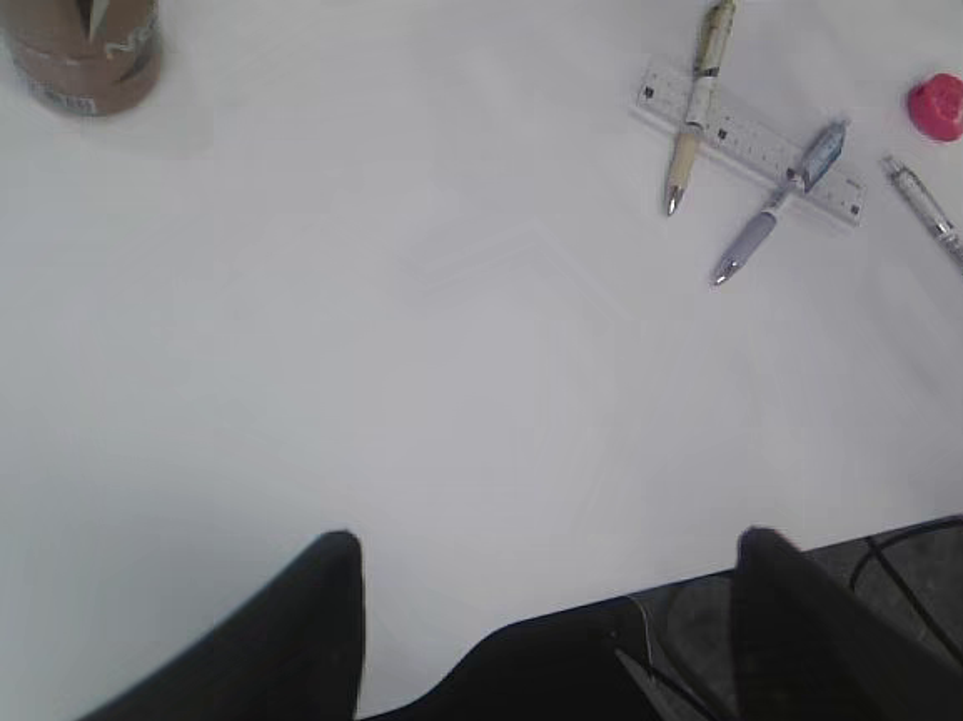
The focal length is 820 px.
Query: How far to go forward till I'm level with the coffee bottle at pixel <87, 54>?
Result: Something like 221 mm.
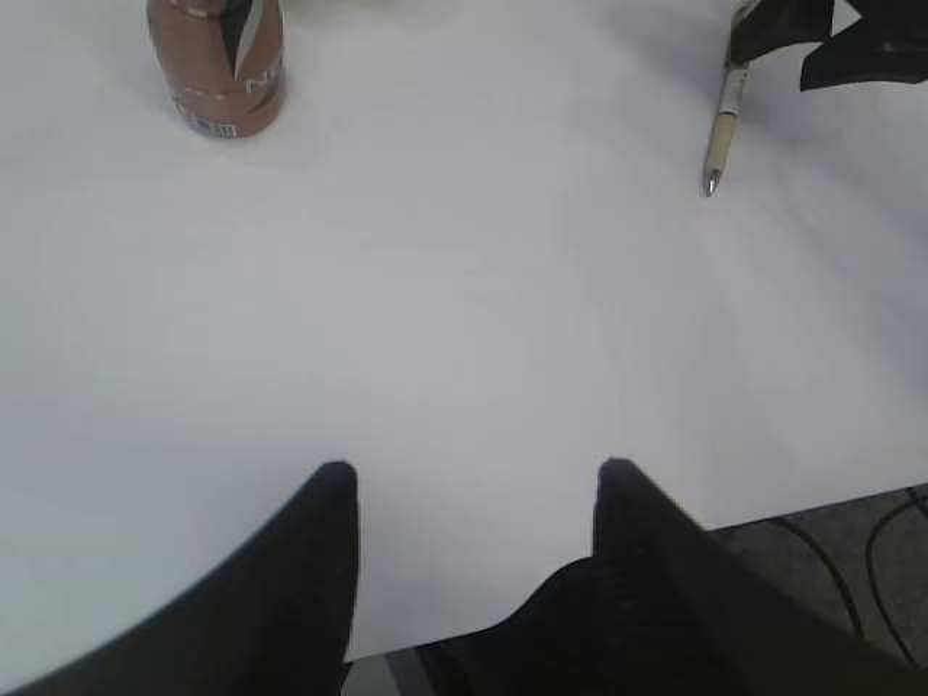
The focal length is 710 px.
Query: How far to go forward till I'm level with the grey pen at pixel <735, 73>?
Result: Something like 389 mm.
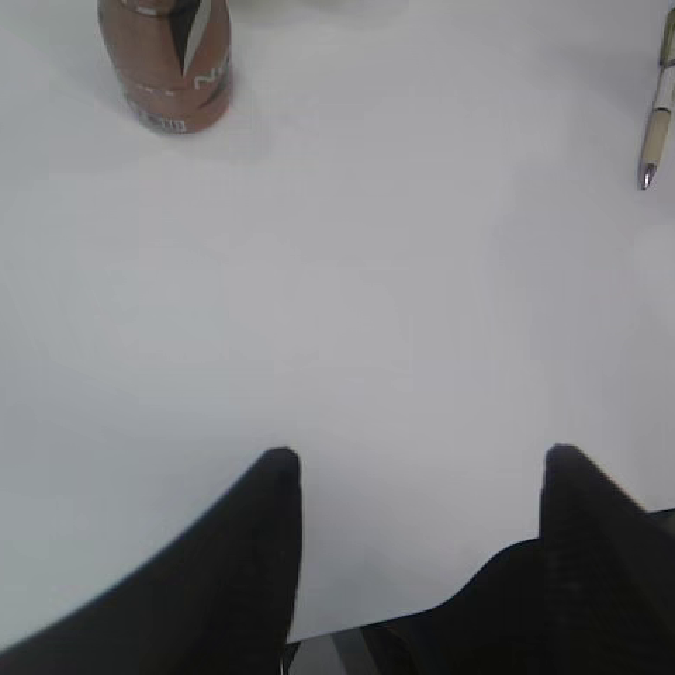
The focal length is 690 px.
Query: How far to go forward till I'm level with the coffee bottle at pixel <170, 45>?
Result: Something like 216 mm.
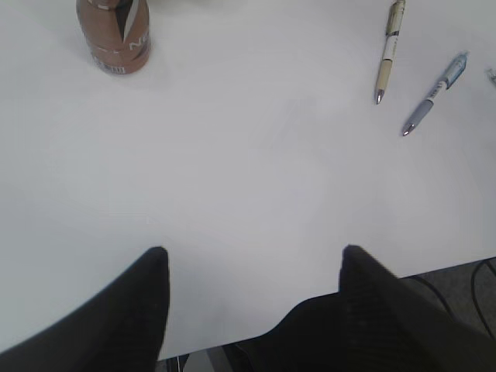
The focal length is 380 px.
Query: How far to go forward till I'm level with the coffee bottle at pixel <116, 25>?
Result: Something like 215 mm.
